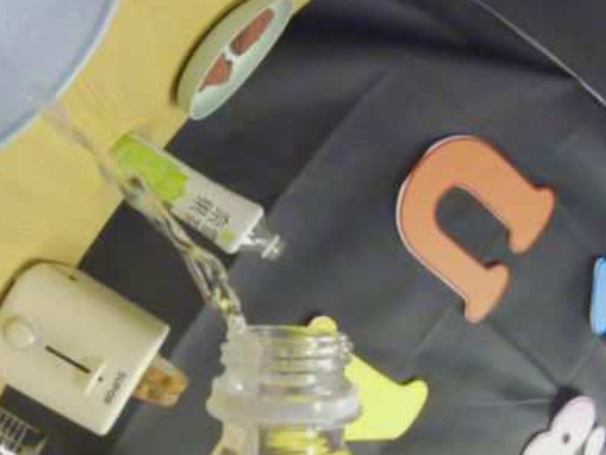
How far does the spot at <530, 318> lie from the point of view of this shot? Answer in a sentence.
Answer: From where the picture was taken, the spot at <530, 318> is about 92.4 cm away.
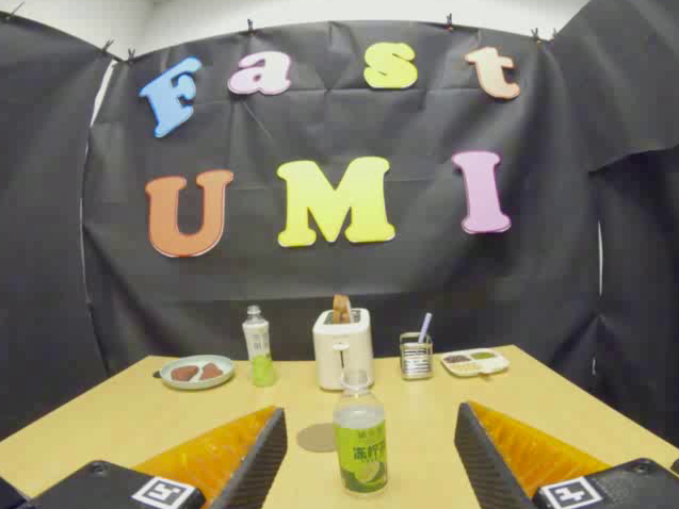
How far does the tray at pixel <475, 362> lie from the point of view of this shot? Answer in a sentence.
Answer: From where the picture was taken, the tray at pixel <475, 362> is about 74.6 cm away.
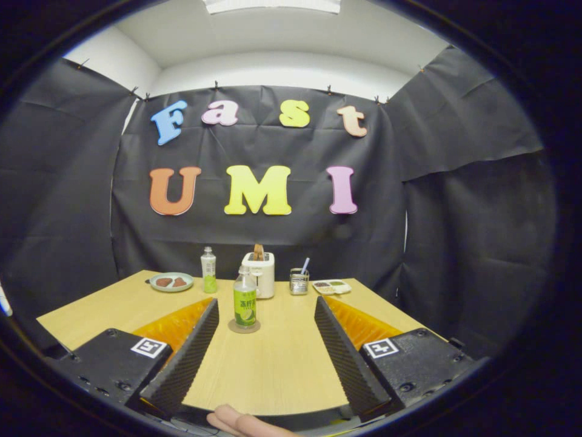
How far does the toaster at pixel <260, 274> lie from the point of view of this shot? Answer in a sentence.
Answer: From where the picture was taken, the toaster at pixel <260, 274> is about 68.6 cm away.
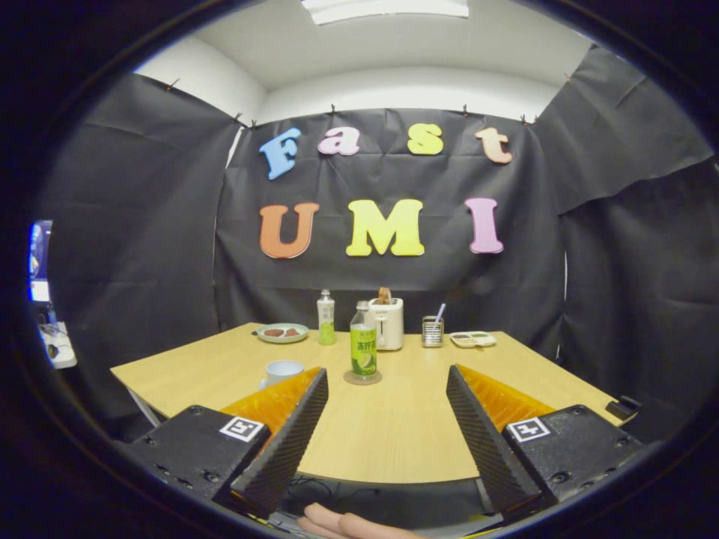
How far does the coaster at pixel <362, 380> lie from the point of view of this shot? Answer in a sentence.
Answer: From where the picture was taken, the coaster at pixel <362, 380> is about 51.7 cm away.
